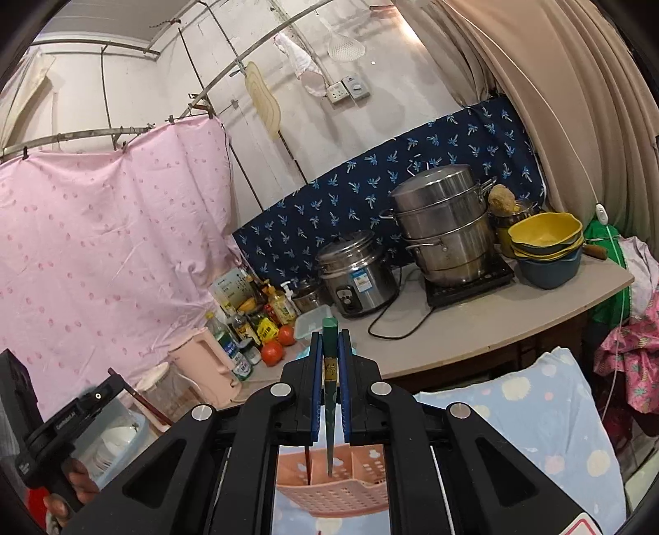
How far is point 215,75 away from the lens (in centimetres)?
97.3

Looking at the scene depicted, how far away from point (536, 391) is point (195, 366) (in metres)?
0.843

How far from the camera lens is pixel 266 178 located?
1188mm

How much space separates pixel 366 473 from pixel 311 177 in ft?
3.727

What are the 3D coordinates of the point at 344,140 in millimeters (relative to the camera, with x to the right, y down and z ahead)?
(61, -604, 1024)

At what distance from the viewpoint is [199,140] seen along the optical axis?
100.9cm

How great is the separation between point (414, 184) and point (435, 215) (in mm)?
101

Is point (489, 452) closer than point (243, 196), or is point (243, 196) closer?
point (489, 452)

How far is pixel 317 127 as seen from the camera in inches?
40.43

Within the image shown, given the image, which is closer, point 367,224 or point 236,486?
point 236,486

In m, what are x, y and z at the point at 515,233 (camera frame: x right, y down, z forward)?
(0.534, -0.126, 0.591)

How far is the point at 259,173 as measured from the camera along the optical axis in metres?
1.185

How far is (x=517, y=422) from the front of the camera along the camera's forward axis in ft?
0.966

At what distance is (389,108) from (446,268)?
2.468ft

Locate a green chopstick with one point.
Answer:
(330,371)

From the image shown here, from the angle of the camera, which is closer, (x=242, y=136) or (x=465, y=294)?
(x=465, y=294)

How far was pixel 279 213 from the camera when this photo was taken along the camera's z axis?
112.6 cm

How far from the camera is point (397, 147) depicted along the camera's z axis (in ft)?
2.870

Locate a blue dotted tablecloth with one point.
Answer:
[548,416]
